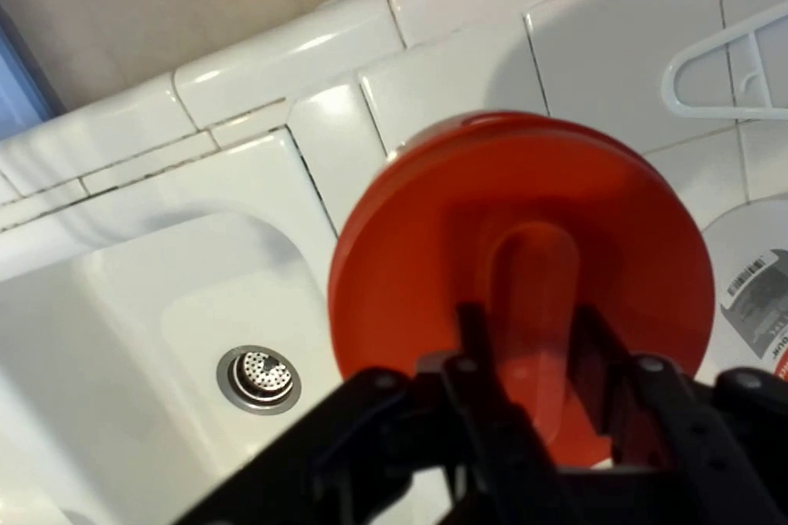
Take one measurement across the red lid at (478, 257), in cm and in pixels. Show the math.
Physical size ~ 11.1 cm
Edge pixels: (356, 207), (704, 350)
Size in the image = sqrt((704 - 356)**2 + (350 - 207)**2) = 376 px
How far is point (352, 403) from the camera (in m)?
0.11
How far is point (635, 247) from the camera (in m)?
0.16
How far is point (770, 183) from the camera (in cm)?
37.6
